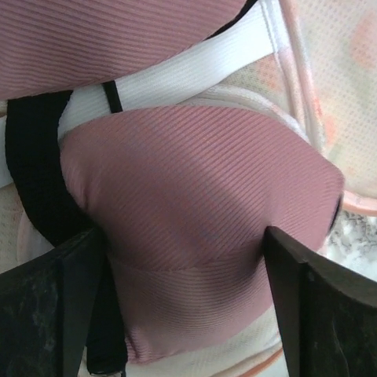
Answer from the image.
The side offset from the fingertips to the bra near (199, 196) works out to 0.8 cm to the right.
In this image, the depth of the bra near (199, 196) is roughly 13.0 cm.
